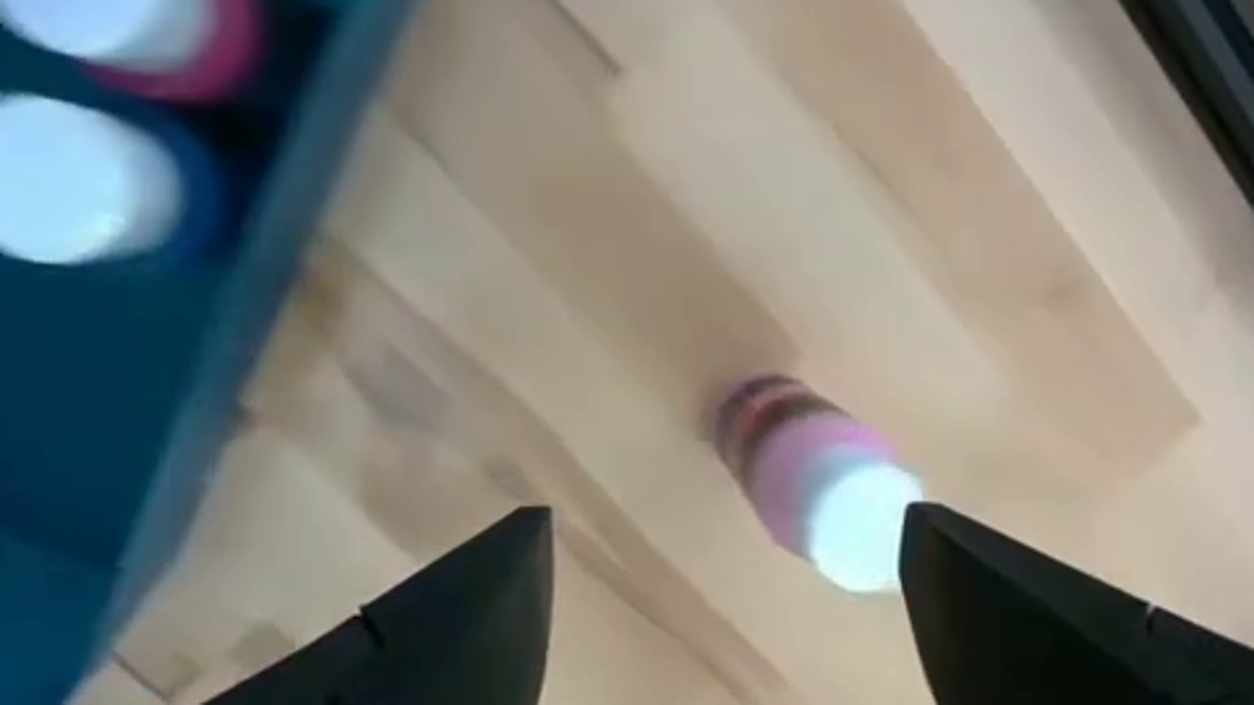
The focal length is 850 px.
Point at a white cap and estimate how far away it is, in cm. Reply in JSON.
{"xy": [58, 176], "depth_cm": 13.8}
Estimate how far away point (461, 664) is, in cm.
7.0
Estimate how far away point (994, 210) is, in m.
0.261
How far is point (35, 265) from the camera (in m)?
0.233
